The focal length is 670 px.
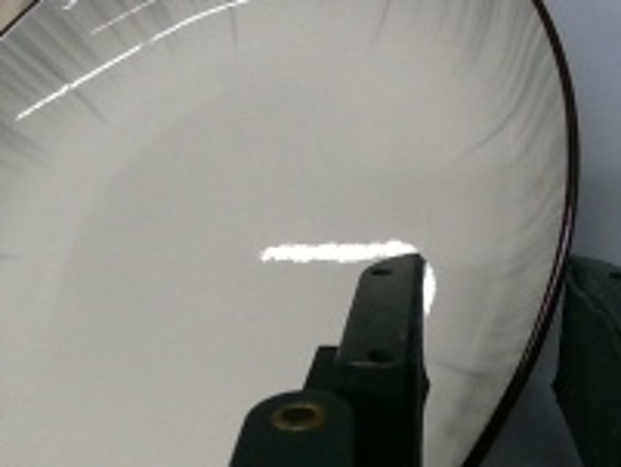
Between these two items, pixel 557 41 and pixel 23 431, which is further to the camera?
pixel 23 431

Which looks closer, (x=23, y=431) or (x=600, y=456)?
(x=600, y=456)

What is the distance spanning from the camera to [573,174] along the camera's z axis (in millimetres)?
98

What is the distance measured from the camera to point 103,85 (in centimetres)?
20.7

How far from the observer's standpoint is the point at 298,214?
0.166 m

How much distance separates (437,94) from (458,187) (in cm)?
2.3

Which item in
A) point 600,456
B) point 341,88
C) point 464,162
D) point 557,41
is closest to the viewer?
point 600,456

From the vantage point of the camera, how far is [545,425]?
0.122m

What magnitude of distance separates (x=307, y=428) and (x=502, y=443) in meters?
0.070

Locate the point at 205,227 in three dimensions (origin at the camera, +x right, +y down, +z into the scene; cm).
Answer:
(-2.5, -0.1, 17.9)

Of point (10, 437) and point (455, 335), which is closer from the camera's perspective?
point (455, 335)

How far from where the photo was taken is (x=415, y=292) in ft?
0.302

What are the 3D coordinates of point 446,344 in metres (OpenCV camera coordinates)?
(0.028, 0.023, 0.133)

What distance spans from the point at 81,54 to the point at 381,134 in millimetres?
96

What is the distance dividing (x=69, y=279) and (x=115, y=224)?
0.063 feet

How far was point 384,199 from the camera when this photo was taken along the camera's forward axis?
155 millimetres

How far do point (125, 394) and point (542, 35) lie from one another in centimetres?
12.4

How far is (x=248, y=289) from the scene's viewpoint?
0.540 feet

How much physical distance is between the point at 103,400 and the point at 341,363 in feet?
0.365

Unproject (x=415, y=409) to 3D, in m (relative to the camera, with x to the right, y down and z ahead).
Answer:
(0.012, 0.020, 0.075)

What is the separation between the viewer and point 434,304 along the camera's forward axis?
0.139 metres

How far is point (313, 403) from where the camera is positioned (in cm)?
7.3

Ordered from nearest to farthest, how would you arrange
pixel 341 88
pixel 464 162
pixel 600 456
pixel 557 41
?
pixel 600 456, pixel 557 41, pixel 464 162, pixel 341 88
